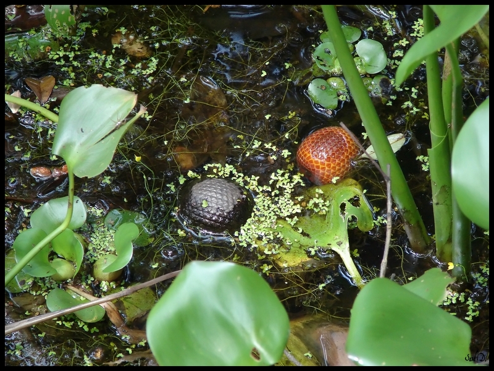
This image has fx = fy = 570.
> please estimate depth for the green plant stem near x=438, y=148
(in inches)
I'd say 13.1 in.
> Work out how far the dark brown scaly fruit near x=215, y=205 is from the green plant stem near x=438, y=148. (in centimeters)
Around 15.5 cm.
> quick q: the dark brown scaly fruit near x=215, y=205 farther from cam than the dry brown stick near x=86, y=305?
Yes.
